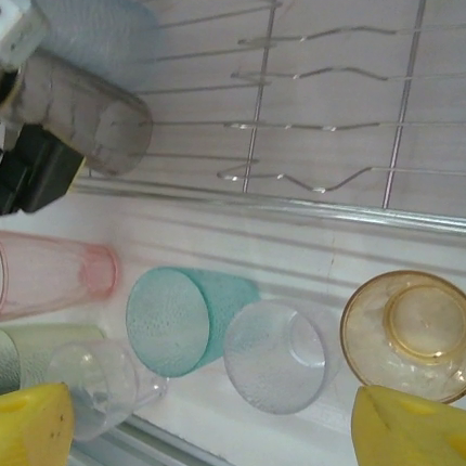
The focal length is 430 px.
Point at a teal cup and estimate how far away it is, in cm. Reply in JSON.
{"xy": [180, 309], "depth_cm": 28.8}
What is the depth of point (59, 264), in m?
0.388
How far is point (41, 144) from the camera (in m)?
0.278
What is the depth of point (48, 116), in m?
0.325
